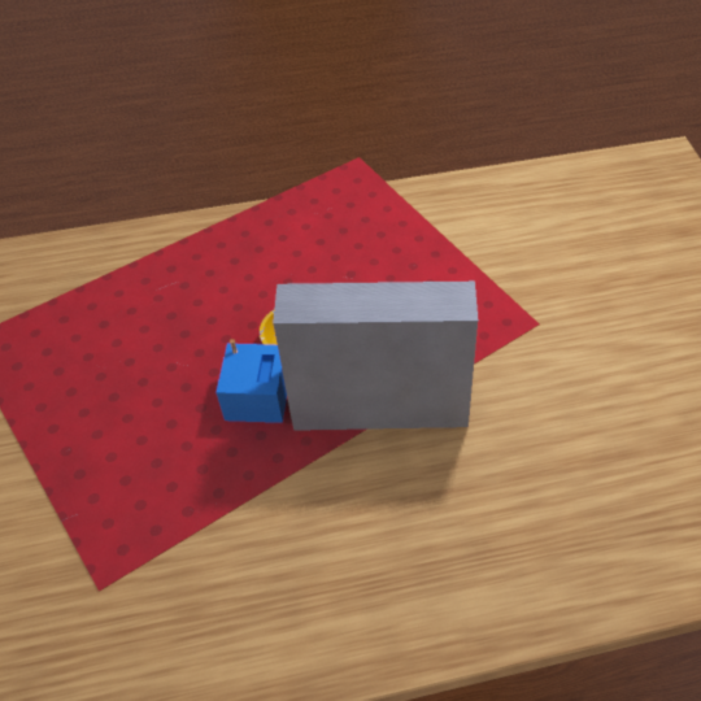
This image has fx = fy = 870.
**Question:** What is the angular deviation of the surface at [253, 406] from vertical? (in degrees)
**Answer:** 0°

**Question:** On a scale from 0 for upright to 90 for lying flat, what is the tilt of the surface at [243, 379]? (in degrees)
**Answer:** 90°

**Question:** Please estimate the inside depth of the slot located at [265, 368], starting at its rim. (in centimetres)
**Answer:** 1 cm

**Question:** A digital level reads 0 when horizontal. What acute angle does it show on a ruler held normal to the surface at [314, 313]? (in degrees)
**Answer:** 90°

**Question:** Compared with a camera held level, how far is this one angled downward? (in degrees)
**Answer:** 51°

